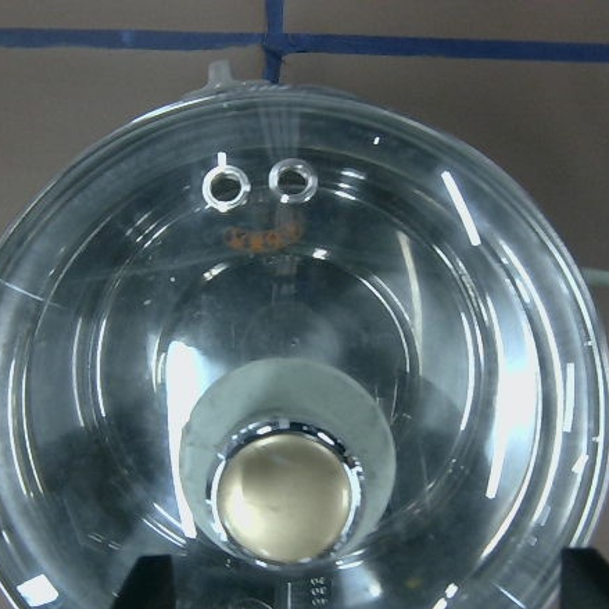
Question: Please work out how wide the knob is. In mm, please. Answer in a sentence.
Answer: It measures about 37 mm.

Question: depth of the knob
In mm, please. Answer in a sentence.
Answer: It's 179 mm away.

